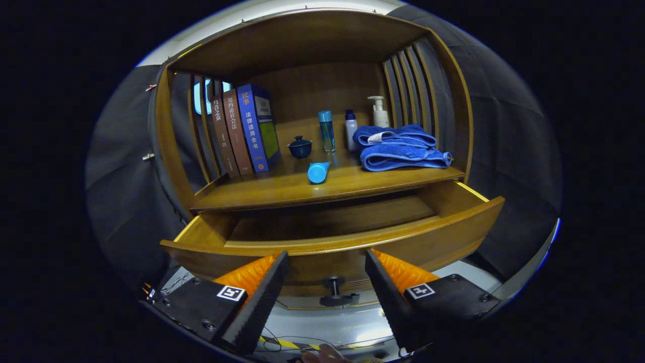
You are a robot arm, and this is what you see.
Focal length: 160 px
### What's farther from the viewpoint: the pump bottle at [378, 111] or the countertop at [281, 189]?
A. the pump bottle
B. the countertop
A

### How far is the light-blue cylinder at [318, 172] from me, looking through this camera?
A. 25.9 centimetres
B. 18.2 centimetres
A

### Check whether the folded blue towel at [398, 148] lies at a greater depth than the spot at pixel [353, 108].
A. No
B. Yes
A

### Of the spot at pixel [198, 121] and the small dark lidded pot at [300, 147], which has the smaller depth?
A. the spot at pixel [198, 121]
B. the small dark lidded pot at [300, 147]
A

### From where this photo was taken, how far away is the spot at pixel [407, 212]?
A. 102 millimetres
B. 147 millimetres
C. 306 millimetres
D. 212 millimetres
C

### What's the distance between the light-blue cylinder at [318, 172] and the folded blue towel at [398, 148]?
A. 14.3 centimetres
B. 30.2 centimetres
A

